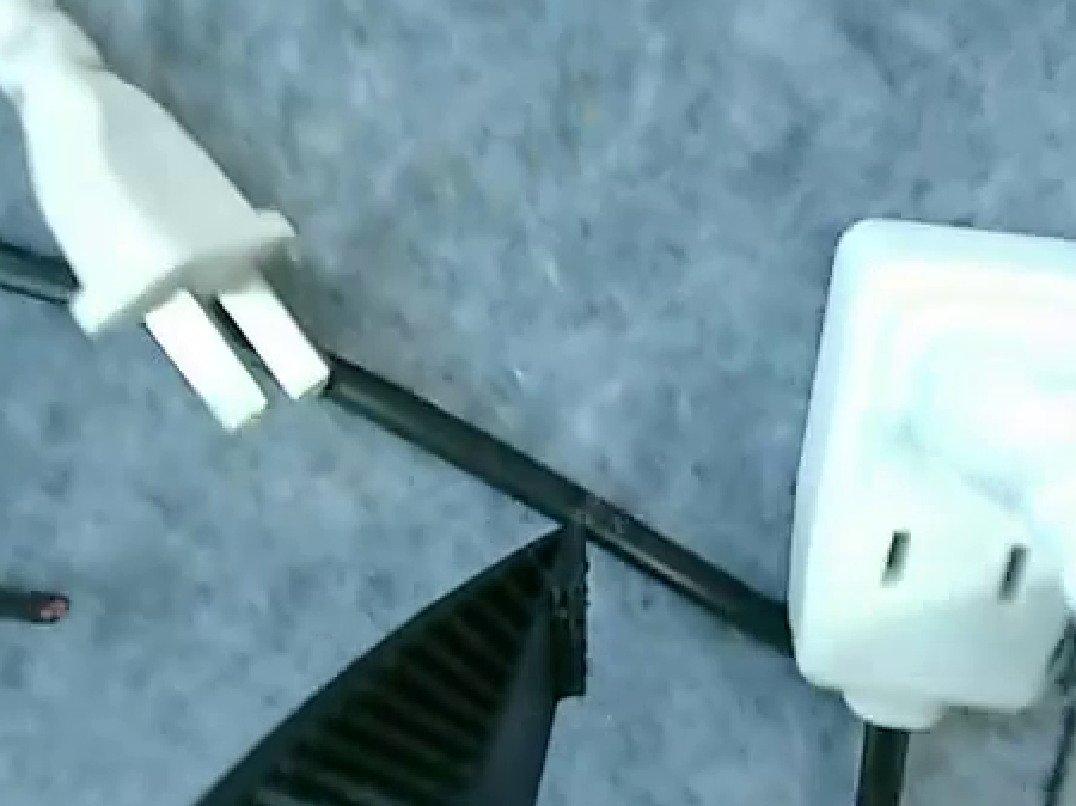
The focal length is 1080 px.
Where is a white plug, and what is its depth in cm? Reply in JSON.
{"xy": [964, 383], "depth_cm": 9.9}
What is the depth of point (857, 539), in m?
0.114
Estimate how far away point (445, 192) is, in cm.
11.9
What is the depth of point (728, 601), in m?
0.131
